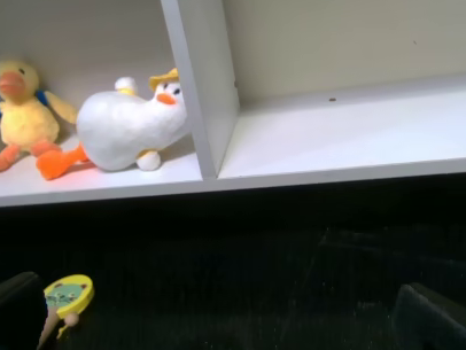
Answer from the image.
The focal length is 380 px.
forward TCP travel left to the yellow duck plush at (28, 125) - 33.2 centimeters
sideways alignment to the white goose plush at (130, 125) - 9.0 centimeters left
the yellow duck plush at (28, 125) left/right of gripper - left
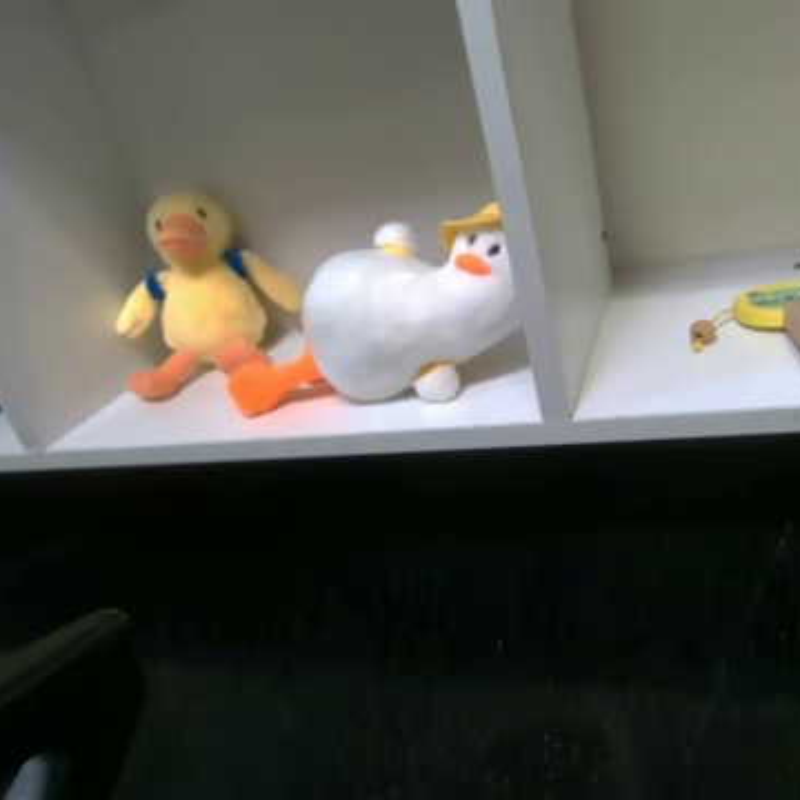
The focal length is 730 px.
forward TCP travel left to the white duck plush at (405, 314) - 24.9 centimeters
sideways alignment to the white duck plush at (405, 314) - 4.3 centimeters left
